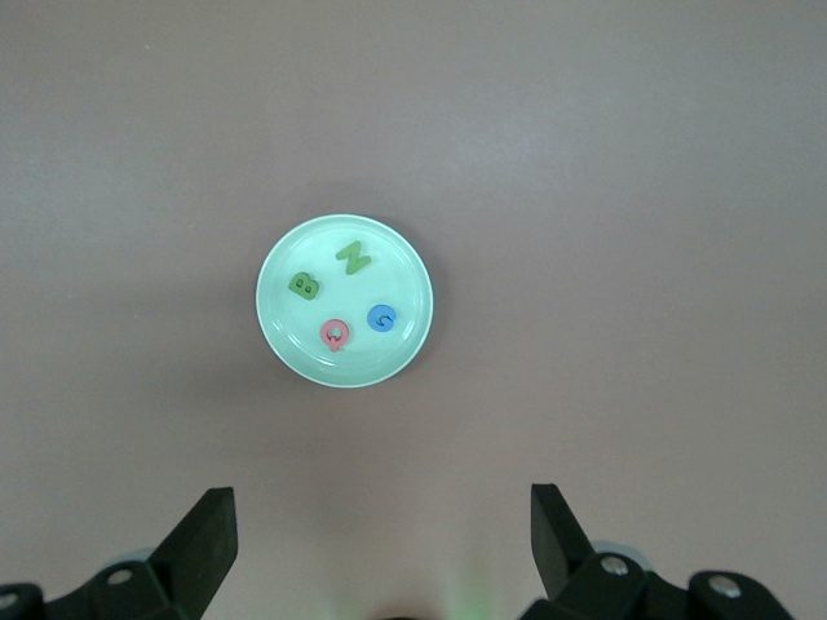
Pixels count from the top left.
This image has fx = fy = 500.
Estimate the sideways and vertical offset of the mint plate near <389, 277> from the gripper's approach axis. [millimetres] left by 16 mm, up by 52 mm
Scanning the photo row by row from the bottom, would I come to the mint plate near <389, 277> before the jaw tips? no
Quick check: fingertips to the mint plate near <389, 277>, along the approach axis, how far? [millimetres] 419 mm
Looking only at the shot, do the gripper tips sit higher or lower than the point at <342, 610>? higher
